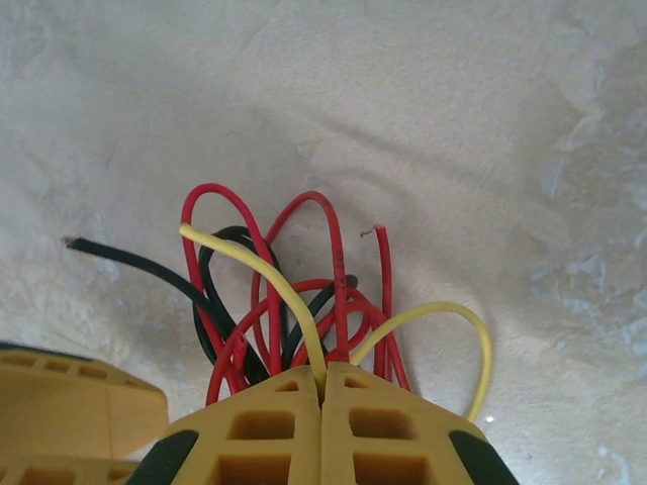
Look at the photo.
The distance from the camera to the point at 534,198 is 12 centimeters.
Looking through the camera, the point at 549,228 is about 12 centimeters away.
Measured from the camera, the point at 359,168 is 14 centimeters away.
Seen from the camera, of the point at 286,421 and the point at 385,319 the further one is the point at 385,319.
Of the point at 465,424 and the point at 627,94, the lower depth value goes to the point at 465,424.
